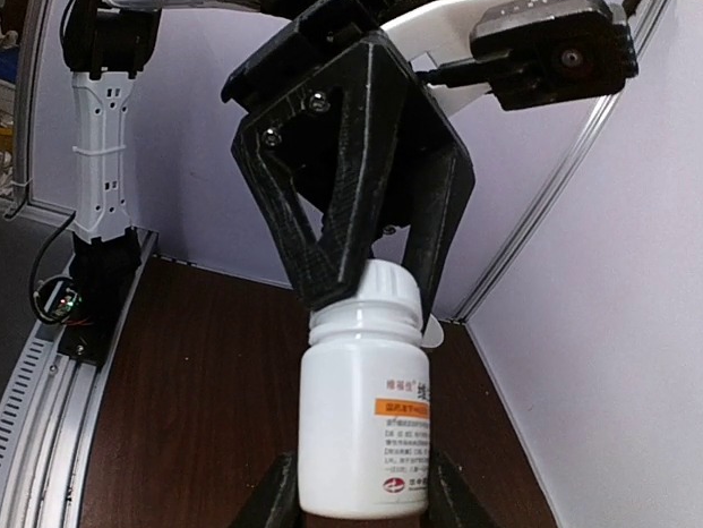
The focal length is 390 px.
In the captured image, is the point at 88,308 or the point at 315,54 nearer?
the point at 315,54

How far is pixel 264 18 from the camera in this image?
49.1 centimetres

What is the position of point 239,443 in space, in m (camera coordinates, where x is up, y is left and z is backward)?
(-0.225, 0.141, -0.434)

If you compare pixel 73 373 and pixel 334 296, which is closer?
pixel 334 296

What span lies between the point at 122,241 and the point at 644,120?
0.907m

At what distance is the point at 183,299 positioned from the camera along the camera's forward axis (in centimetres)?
58.1

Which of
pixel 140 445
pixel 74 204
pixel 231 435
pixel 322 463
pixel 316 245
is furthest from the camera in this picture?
pixel 74 204

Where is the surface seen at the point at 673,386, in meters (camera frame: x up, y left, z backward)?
(-0.192, -0.500, -0.430)

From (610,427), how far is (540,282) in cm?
34.2

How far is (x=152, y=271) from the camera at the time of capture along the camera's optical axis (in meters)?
0.592

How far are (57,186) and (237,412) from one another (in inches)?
20.68

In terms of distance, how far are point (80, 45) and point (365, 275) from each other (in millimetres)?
387

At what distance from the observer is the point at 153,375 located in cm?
45.0

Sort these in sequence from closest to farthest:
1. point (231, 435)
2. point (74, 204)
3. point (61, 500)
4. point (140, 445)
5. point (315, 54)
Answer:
point (315, 54), point (61, 500), point (140, 445), point (231, 435), point (74, 204)

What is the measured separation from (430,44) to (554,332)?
706 mm

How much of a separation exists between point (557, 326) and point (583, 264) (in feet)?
0.438

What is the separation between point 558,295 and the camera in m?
0.698

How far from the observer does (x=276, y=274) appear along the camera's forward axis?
787 millimetres

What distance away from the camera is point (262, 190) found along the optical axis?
11.7 centimetres

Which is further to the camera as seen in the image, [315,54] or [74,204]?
[74,204]

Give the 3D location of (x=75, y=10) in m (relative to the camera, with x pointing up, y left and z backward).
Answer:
(0.253, 0.278, -0.257)

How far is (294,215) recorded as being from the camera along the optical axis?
0.107m

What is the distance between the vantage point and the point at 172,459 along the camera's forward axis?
376mm
